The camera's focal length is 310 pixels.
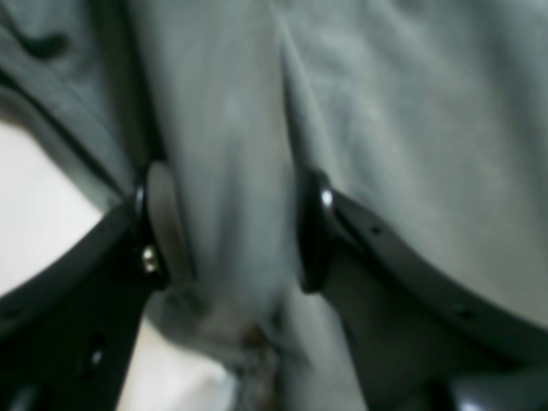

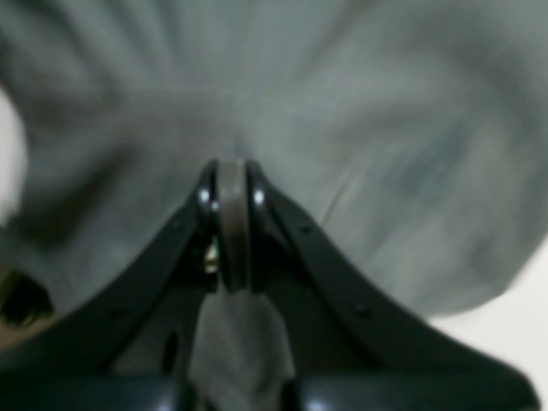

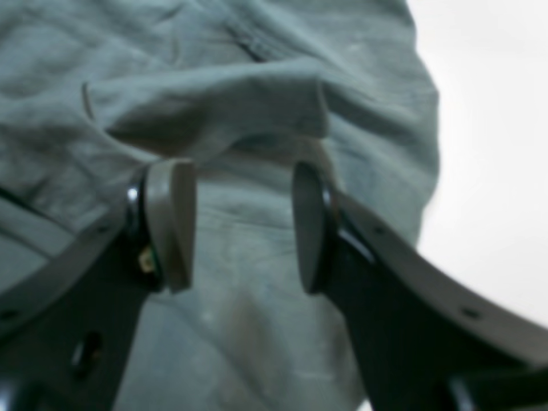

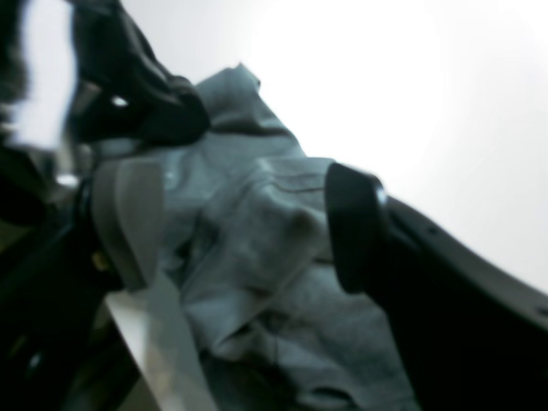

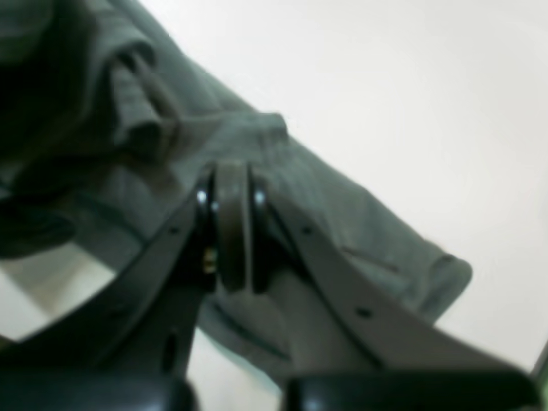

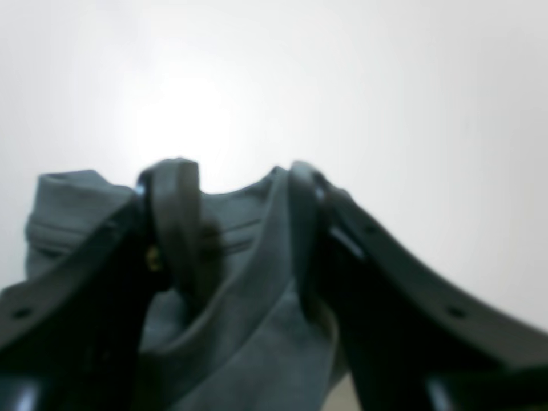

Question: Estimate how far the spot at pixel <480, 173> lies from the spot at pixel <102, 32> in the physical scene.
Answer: approx. 27.9 cm

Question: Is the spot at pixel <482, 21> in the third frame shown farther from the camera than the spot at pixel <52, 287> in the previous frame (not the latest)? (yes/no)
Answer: yes

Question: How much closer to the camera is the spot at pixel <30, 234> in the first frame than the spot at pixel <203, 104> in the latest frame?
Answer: 7.9 cm

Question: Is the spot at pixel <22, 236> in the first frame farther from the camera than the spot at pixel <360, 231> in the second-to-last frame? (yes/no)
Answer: no

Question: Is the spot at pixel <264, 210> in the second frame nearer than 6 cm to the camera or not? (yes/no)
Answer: no

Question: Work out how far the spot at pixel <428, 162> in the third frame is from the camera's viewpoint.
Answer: approx. 21.4 cm

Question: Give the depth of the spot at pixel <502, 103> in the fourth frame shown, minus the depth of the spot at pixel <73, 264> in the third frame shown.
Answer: 19.8 cm

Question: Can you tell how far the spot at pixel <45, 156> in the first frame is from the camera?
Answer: approx. 12.6 cm

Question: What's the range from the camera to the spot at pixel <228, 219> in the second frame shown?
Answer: approx. 9.4 cm

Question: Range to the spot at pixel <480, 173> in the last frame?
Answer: approx. 22.0 cm

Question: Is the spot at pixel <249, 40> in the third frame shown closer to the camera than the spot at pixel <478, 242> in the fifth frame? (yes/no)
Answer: yes

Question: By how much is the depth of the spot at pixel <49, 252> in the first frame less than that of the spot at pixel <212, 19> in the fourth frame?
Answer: 10.7 cm

